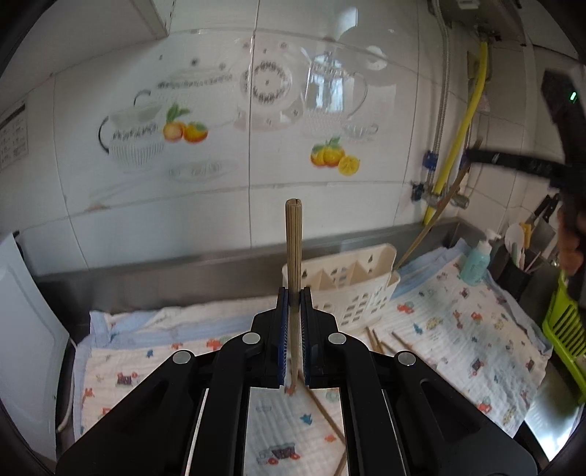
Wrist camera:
distance from the white perforated utensil basket at (352,289) to the cloth at (458,322)? Reply in plain English. A string stretched from the white perforated utensil basket at (352,289) to the cloth at (458,322) would measure 0.321 metres.
What is the depth value of the teal soap bottle at (476,260)? Reply in plain English. Along the camera's viewing axis, the teal soap bottle at (476,260) is 0.462 metres out.
Measure pixel (241,349) to the teal soap bottle at (476,260), straight line. Reply in plain English. The distance of pixel (241,349) from the teal soap bottle at (476,260) is about 0.639 metres.
